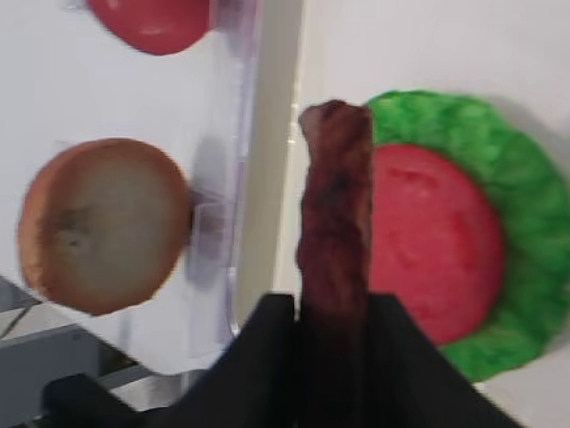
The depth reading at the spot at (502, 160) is 23.3 centimeters.
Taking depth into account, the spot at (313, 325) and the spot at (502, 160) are 15.1 centimeters apart.
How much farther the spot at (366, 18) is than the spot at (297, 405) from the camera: 18.2 centimeters.
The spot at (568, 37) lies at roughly 23.6 centimeters from the camera.
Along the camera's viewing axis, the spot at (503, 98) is 25.4 centimeters out.
